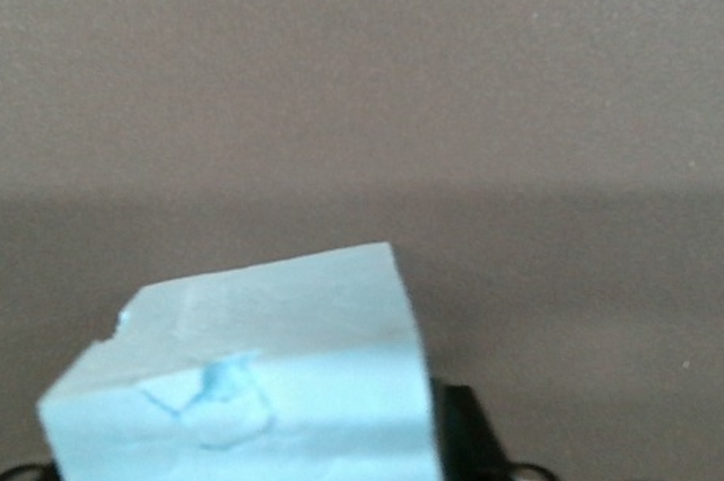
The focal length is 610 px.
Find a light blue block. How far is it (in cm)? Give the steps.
Position in the image: (247, 433)
Edge pixels: (61, 470), (430, 401)
Apparent size = √((430 - 61)² + (470 - 401)²) = 375 px
Physical size ≈ 6.2 cm
Depth = focal length · physical size / apparent size = 610 · 6.2 / 375 = 10.1 cm
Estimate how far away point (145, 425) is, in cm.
9.8
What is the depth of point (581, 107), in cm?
14.5
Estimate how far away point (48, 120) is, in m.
0.143
